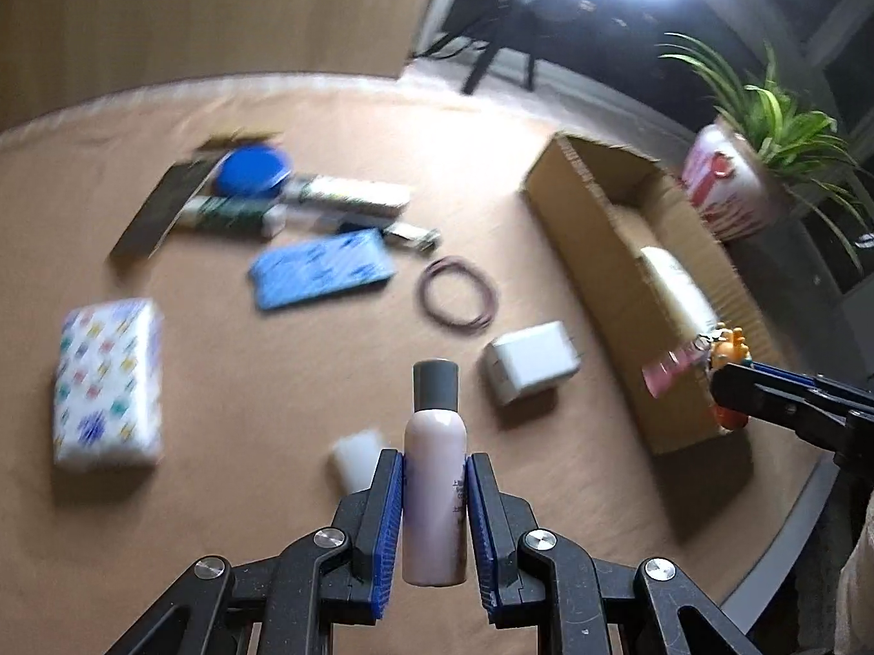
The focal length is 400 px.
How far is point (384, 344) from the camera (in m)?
0.219
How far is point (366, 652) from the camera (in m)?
0.146
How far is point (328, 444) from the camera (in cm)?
18.6
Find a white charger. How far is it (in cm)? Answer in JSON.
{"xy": [532, 363], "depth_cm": 21.9}
